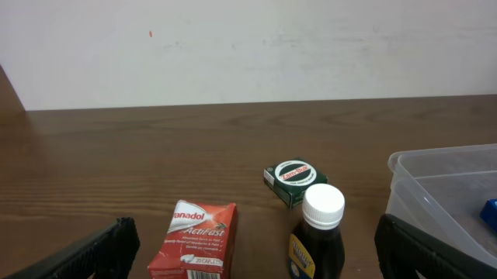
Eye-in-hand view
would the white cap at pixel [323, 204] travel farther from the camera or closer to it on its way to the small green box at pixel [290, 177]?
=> farther
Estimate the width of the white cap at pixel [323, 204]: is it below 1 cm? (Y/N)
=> N
